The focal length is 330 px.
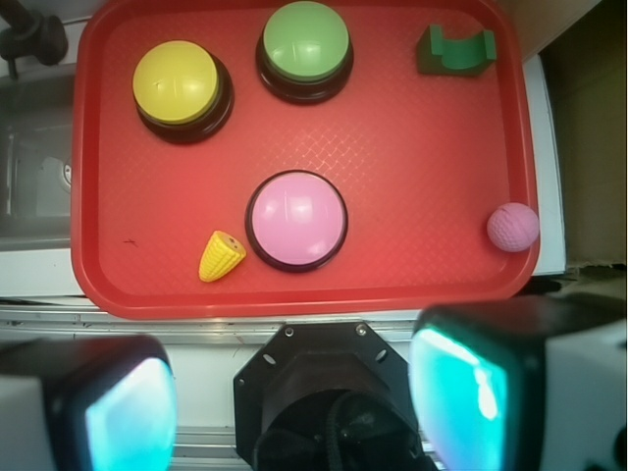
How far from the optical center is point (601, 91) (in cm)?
25.4

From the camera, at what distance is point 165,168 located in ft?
0.896

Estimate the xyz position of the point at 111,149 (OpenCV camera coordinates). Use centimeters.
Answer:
(-16.2, -7.9, 27.3)

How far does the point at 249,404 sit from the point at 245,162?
20.1 cm

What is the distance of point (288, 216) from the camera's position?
0.795 feet

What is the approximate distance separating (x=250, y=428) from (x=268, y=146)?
0.236 metres

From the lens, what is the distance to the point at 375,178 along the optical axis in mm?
279

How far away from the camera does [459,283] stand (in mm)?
282

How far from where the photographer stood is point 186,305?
0.264 metres

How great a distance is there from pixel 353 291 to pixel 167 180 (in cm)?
18.5

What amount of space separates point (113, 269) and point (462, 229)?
0.307 m

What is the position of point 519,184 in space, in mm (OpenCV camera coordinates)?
(200, -50, 282)

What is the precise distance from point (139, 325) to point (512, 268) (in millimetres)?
334

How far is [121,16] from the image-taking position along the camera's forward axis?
0.268m

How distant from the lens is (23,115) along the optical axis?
0.282 metres

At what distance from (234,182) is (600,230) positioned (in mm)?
338

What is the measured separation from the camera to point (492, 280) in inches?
11.05

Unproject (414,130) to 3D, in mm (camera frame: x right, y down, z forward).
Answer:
(102, -97, 281)
